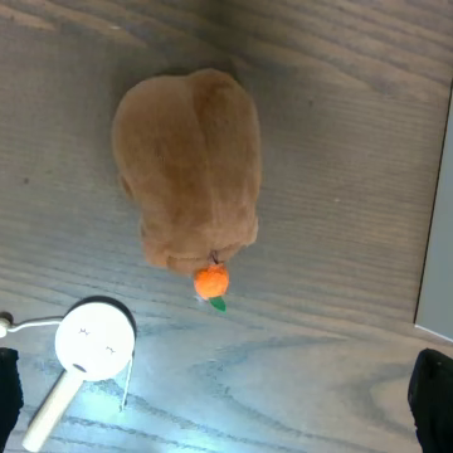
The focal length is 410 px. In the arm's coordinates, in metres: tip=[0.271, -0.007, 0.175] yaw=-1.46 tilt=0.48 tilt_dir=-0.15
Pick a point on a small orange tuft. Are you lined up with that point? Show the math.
Small orange tuft: pixel (213, 276)
Spot straight below the gripper: (171, 279)
Offset right in the image: about 0.021 m
Offset up in the image: about 0.008 m
Image right, in the arm's axes = (cos(yaw), sin(yaw)) = (cos(-1.46), sin(-1.46)) = (0.111, -0.994)
Image up, in the arm's axes = (-sin(yaw), cos(yaw)) = (0.994, 0.111)
Move = offset right * image right + offset up * image up = 0.021 * (0.111, -0.994) + 0.008 * (0.994, 0.111) = (0.010, -0.020) m
Target = tip + move = (0.271, -0.007) + (0.010, -0.020) = (0.281, -0.027) m
Length of the move = sqrt(0.010^2 + (-0.020)^2) = 0.022 m
Lined up (within 0.02 m)? 0.022 >= 0.02, so no
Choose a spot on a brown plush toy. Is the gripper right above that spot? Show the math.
Brown plush toy: pixel (185, 132)
Spot straight below the gripper: (171, 279)
Offset right in the image: about 0.002 m
Offset up in the image: about 0.080 m
Image right, in the arm's axes = (cos(yaw), sin(yaw)) = (cos(-1.46), sin(-1.46)) = (0.111, -0.994)
Image up, in the arm's axes = (-sin(yaw), cos(yaw)) = (0.994, 0.111)
Move = offset right * image right + offset up * image up = 0.002 * (0.111, -0.994) + 0.080 * (0.994, 0.111) = (0.080, 0.007) m
Target = tip + move = (0.271, -0.007) + (0.080, 0.007) = (0.351, 0.000) m
Length of the move = sqrt(0.080^2 + 0.007^2) = 0.080 m
Lined up (within 0.02 m)? 0.080 >= 0.02, so no
